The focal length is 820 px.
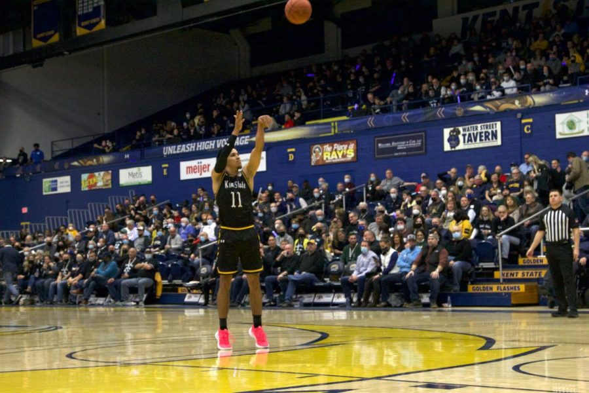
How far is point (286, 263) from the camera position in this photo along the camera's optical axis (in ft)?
59.7

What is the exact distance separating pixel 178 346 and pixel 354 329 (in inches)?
107

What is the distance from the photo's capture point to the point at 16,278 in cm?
2536

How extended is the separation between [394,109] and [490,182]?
6309 millimetres

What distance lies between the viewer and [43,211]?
3512 cm

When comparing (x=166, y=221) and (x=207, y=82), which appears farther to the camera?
(x=207, y=82)

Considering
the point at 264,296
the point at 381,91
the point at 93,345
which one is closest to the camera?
the point at 93,345

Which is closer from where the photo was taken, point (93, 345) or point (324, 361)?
point (324, 361)

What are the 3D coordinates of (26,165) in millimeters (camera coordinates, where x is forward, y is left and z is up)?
(35188, 11532, 1338)

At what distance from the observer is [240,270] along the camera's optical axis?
60.7 feet

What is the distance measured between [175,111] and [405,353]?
31635 mm

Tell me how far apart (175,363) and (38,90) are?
32127 mm

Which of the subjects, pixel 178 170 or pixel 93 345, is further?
pixel 178 170

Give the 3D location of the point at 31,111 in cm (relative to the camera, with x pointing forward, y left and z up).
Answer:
(3612, 1161, 377)

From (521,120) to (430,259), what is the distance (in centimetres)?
835

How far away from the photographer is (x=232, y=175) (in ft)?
26.6

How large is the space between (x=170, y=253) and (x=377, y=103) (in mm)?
8283

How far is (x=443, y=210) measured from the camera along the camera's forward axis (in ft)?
60.7

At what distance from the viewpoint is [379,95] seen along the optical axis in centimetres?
2809

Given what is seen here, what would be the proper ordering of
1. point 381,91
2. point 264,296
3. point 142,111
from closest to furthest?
point 264,296 < point 381,91 < point 142,111

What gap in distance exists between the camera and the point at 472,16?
29.9 metres

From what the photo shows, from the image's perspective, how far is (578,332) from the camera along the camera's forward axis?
8.72 meters

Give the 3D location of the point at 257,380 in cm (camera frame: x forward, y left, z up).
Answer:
(541, 24, -121)
